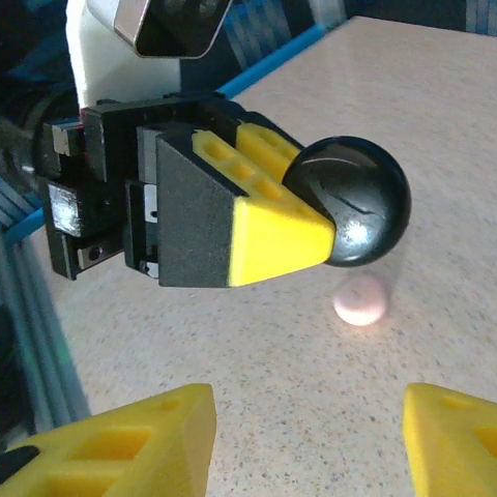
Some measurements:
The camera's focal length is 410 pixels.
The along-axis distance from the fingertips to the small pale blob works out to 8.8 inches.
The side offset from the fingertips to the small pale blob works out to 1.9 inches right.
